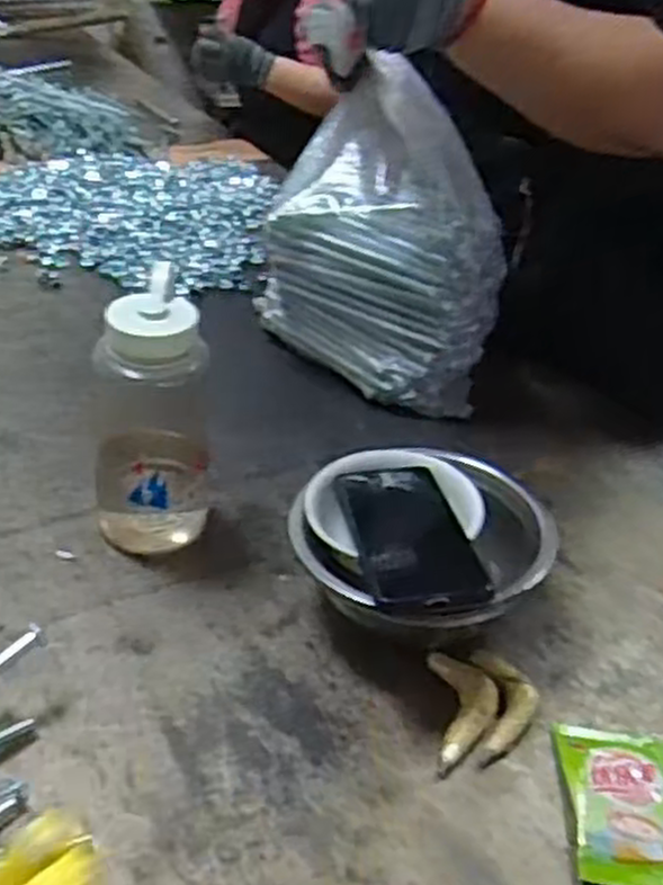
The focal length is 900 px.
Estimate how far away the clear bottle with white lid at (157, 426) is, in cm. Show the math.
Opposite edges: (153, 265), (157, 556)
Real span ≈ 22.7 cm
Span in pixels = √((157 − 153)² + (556 − 265)²) = 291 px
Distance = focal length × real span / span in pixels = 900 × 22.7 / 291 = 70.2 cm
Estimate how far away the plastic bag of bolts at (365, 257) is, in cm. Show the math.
Opposite edges: (384, 52), (384, 405)
Real span ≈ 35.0 cm
Span in pixels = 405 − 52 = 353 px
Distance = focal length × real span / span in pixels = 900 × 35.0 / 353 = 89.2 cm
